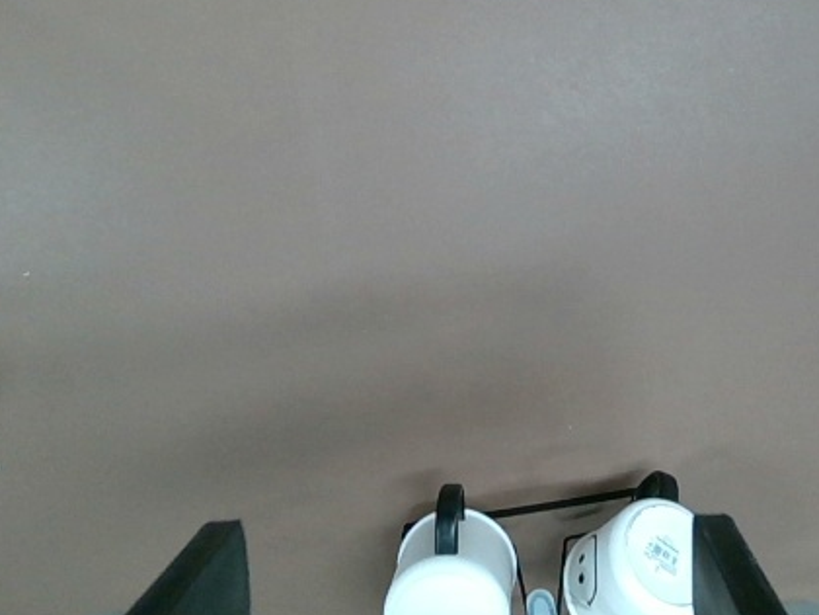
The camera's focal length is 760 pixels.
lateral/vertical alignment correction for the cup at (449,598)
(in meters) left 0.035m / down 0.211m
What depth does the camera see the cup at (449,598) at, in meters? roughly 0.508m
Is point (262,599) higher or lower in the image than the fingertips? lower
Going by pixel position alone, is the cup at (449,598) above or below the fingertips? below
